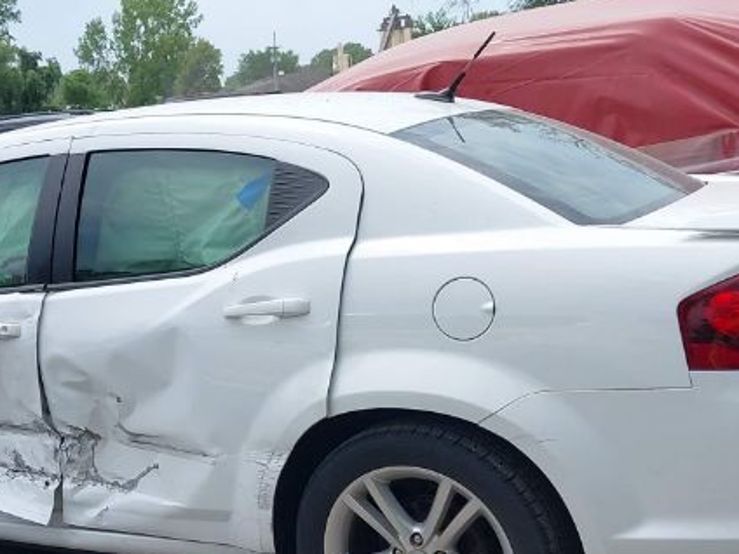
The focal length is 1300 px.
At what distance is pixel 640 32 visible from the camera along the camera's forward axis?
670 cm

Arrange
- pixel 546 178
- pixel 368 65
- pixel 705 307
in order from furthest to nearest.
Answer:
1. pixel 368 65
2. pixel 546 178
3. pixel 705 307

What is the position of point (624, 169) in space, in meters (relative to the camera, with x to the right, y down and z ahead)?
(0.77, -0.32, 4.08)

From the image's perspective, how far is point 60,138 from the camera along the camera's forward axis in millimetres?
4189

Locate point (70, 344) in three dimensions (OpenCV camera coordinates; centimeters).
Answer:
(-91, 20, 390)

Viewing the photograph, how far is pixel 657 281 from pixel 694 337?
0.51ft

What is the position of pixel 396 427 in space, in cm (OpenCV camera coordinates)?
(7, 39, 337)

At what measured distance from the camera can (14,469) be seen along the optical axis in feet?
13.5

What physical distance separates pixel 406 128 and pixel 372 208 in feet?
1.22

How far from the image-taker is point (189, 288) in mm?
3743

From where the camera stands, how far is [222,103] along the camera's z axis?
4268 millimetres

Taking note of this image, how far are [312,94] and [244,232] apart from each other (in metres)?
0.95

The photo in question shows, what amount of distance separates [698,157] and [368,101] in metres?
2.79

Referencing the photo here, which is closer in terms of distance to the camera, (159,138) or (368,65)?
(159,138)

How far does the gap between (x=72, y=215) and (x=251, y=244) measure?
2.30 feet

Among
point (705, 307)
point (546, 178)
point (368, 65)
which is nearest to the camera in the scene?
point (705, 307)

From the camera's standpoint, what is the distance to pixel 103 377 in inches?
152

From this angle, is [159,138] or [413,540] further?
[159,138]

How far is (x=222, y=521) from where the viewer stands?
12.1ft

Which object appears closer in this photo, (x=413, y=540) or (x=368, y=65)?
(x=413, y=540)

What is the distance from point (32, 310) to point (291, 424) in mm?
1030

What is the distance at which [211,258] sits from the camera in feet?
12.4

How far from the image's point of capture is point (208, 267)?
3754 mm
